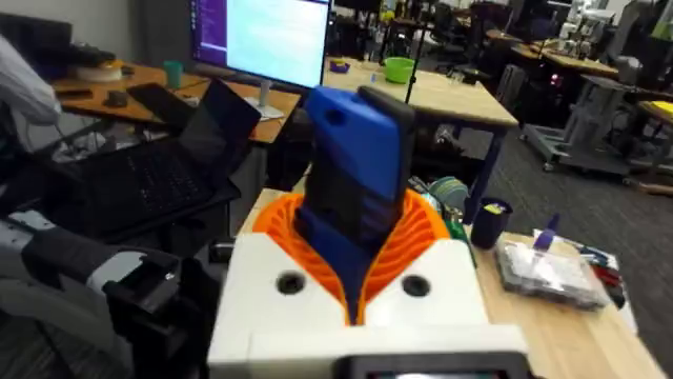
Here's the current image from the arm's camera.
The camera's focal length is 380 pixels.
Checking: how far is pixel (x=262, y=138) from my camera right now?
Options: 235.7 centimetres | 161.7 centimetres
161.7 centimetres
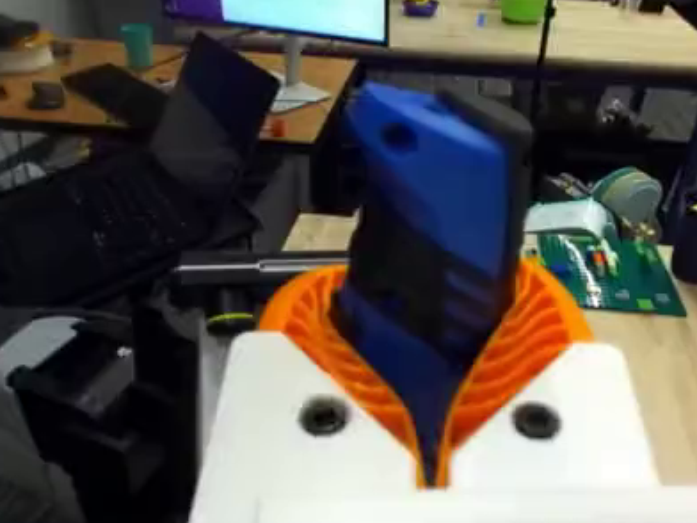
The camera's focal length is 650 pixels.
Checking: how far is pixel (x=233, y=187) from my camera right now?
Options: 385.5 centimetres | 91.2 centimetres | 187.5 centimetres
91.2 centimetres
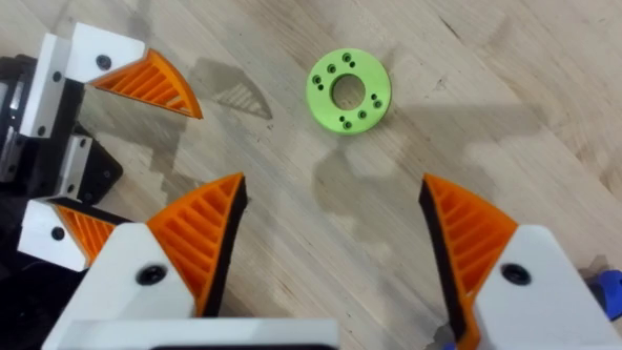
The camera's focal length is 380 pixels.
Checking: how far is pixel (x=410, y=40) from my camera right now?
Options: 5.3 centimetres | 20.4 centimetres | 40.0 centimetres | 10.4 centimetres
40.0 centimetres
